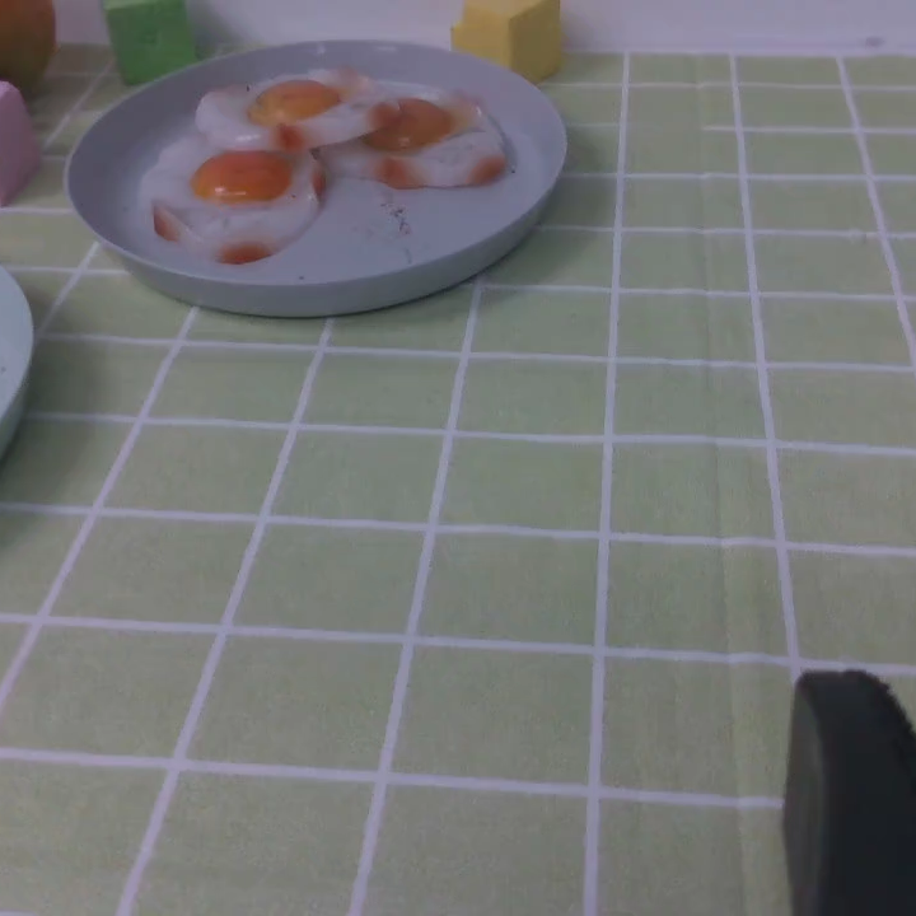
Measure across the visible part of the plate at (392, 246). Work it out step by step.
True span ≈ 18.2 cm
Edge pixels: (71, 203), (565, 155)
Span in the image = √((565 − 71)² + (203 − 155)²) = 496 px
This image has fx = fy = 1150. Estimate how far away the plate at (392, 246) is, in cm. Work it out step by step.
Distance = focal length × true span ÷ span in the image = 1150 × 18.2 ÷ 496 = 42.2 cm
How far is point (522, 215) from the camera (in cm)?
40.1
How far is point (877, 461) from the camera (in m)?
0.330
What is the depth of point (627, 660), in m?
0.284
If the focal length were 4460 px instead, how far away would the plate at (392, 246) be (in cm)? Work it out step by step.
Distance = focal length × true span ÷ span in the image = 4460 × 18.2 ÷ 496 = 163.7 cm
